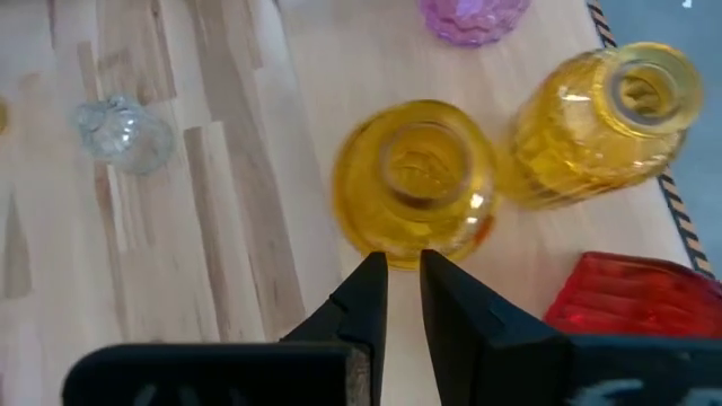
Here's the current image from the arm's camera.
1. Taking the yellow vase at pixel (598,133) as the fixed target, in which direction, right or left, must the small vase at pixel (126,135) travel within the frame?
right
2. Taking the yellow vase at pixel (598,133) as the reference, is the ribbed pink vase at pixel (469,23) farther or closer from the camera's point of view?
farther
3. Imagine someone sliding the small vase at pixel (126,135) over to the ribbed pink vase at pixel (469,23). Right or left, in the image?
right
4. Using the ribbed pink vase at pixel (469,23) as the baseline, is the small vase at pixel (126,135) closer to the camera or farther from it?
farther
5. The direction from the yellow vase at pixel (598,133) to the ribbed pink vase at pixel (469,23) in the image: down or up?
up
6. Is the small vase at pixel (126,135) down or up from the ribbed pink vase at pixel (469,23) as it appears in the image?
down
